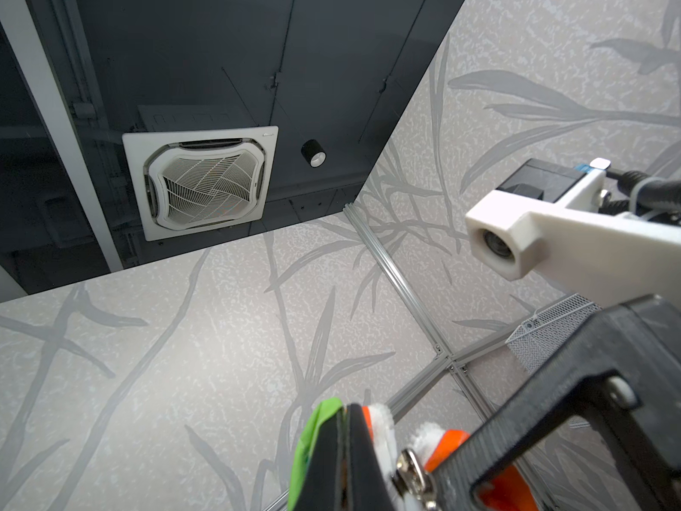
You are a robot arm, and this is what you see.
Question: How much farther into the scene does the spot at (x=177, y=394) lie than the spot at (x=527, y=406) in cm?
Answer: 49.4 centimetres.

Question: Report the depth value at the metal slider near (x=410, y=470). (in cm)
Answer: 9.7 centimetres.

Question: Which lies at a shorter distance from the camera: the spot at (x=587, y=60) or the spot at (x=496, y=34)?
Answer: The spot at (x=587, y=60).

